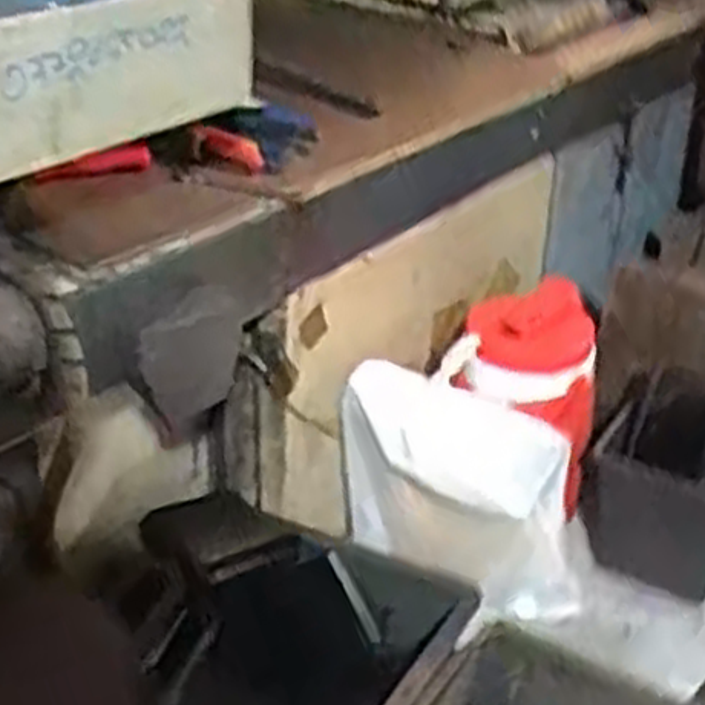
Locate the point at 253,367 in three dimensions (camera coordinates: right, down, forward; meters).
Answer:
(-0.076, 0.012, 0.923)

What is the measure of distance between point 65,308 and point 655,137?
83.4 centimetres

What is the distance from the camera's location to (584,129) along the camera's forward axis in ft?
3.951

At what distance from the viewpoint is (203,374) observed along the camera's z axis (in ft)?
2.712

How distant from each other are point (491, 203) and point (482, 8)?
9.58 inches

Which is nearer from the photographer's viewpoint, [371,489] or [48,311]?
[48,311]

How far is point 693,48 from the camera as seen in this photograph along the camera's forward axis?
128.3 centimetres

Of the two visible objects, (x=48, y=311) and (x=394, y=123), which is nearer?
(x=48, y=311)

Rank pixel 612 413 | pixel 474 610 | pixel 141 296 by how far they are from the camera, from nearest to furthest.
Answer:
pixel 141 296 < pixel 474 610 < pixel 612 413

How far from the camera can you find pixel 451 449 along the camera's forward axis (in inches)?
36.26

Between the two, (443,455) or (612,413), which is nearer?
(443,455)

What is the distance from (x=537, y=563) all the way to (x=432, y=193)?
0.316m

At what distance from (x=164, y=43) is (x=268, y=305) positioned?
25.3 centimetres

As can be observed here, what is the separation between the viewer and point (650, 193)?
1.375 m

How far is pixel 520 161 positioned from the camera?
1092mm

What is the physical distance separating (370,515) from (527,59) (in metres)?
0.459

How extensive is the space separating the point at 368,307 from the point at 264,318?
4.49 inches

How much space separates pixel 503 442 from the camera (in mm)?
916

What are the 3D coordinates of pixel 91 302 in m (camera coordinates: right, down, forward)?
(-0.156, -0.029, 0.727)

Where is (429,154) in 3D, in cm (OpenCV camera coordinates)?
(6.4, -16.2, 97.9)

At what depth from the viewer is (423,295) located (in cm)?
103.7

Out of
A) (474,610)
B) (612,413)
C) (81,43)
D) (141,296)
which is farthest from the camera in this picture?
(612,413)

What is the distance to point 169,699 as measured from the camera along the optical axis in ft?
2.737
